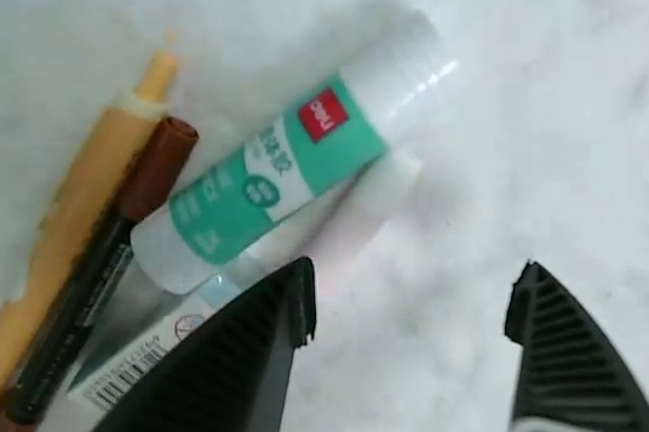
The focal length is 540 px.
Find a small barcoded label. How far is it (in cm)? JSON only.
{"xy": [105, 391], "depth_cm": 17.3}
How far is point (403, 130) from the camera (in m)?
0.147
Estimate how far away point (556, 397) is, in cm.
9.1
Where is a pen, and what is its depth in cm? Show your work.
Position in the image: (73, 312)
Opposite edges: (55, 299), (94, 321)
Size in the image = sqrt((94 - 55)**2 + (321 - 299)**2) = 45 px
Real size ~ 1.3 cm
Depth = focal length * real size / size in the image = 540 * 1.3 / 45 = 15.6 cm
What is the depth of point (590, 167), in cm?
15.1
